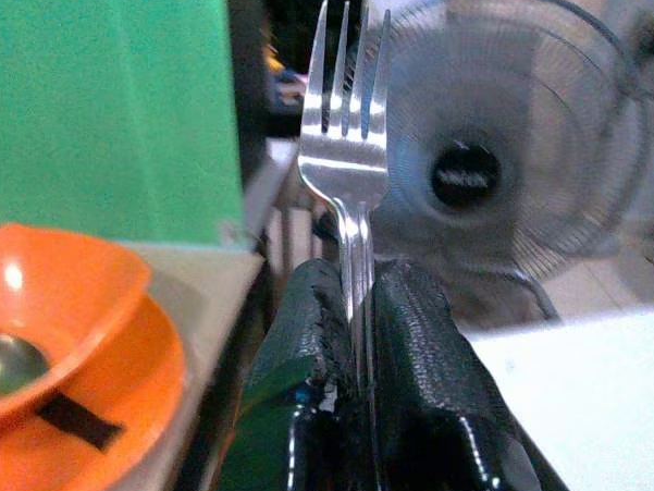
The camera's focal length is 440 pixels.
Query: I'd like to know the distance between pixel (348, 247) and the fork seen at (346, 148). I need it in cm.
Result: 3.5 centimeters
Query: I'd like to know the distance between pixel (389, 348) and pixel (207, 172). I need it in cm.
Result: 33.4 centimeters
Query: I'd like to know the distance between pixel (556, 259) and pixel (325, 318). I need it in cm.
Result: 65.4 centimeters
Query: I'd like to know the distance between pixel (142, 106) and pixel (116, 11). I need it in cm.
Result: 6.8 centimeters
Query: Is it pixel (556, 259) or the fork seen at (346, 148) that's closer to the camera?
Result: the fork seen at (346, 148)
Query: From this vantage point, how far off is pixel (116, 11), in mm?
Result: 324 millimeters
